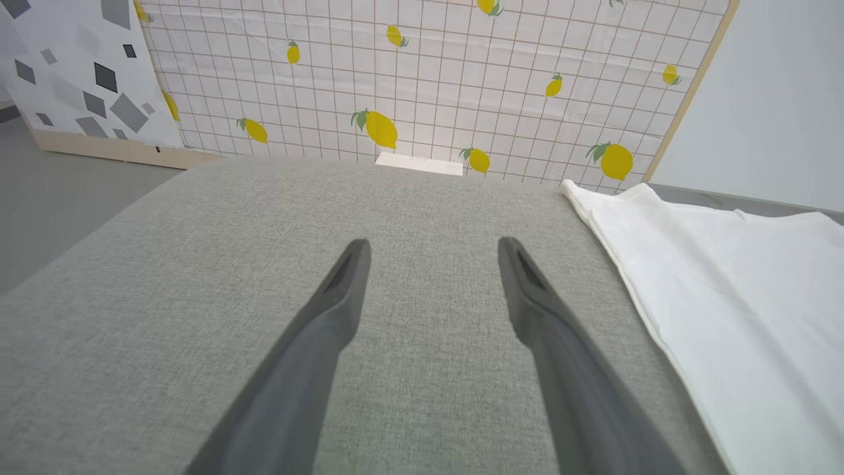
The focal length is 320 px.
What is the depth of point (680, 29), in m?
0.621
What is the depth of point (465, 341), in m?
0.172
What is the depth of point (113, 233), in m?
0.242
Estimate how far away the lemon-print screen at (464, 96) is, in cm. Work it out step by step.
Physical size ≈ 126.3 cm
Endpoints: (171, 96), (691, 96)
Size in the image = 691 - 171 = 520 px
Distance from the camera = focal length * physical size / size in the image = 320 * 126.3 / 520 = 77.7 cm
